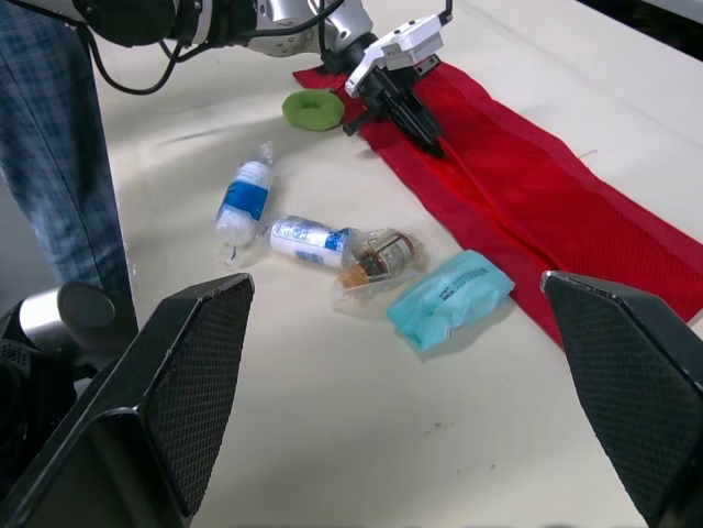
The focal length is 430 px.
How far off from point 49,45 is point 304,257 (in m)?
0.591

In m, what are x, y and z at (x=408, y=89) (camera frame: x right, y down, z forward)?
(0.051, -0.164, 0.405)

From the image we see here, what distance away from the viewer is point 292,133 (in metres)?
0.459

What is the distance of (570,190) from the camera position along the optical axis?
0.387m

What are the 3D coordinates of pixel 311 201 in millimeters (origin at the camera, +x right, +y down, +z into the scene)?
(-39, -56, 391)

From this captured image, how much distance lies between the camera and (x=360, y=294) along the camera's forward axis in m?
0.323

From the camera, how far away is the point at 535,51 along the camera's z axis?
584mm

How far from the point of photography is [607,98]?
0.508 meters

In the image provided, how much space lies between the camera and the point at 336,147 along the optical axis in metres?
0.444

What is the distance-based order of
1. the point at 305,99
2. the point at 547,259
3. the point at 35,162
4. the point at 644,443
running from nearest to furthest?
1. the point at 644,443
2. the point at 547,259
3. the point at 305,99
4. the point at 35,162

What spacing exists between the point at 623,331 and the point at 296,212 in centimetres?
32.8

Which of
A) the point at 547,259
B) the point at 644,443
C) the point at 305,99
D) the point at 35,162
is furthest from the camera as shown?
the point at 35,162

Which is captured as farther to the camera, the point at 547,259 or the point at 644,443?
the point at 547,259

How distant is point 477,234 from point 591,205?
0.111m

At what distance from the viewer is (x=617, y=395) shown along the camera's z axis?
7.4 centimetres

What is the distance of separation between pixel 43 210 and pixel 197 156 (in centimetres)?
54.7

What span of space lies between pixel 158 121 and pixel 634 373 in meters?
0.511

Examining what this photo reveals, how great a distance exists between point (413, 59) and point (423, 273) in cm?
17.8

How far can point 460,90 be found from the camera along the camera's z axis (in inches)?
19.61

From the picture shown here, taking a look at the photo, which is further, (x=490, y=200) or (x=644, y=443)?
(x=490, y=200)

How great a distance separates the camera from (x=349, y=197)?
395mm

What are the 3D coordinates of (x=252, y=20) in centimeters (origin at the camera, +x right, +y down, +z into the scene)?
(-8.8, -21.0, 37.0)
